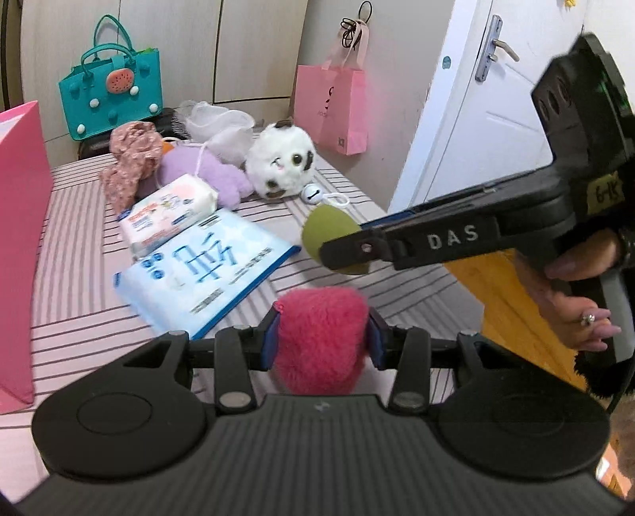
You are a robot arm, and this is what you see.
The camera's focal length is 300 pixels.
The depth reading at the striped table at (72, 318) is 15.0 centimetres.
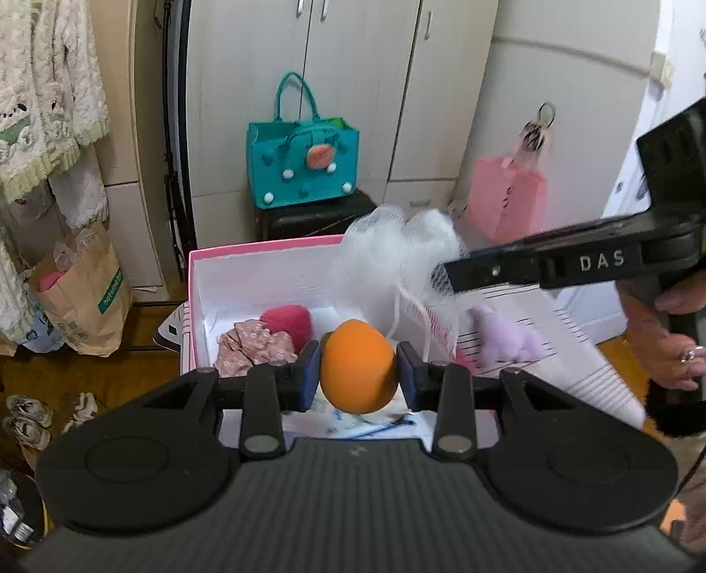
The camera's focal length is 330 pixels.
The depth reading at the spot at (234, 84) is 75.9 centimetres.
